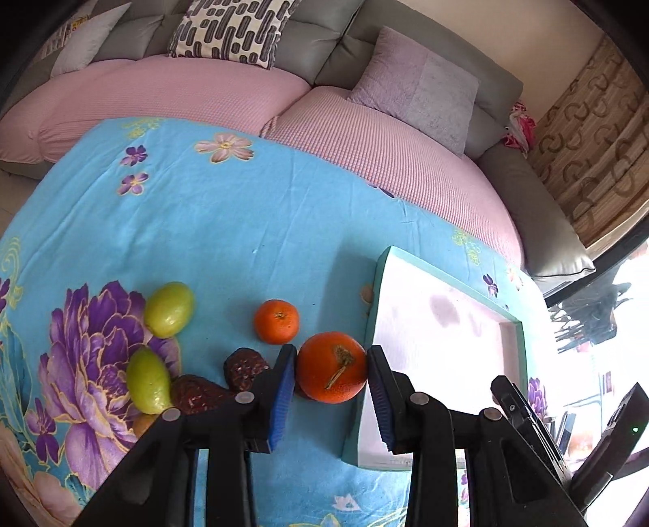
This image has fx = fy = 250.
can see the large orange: Yes.
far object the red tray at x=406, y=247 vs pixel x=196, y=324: Not in frame.
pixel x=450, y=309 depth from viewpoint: 31.2 cm.
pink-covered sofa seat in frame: Yes.
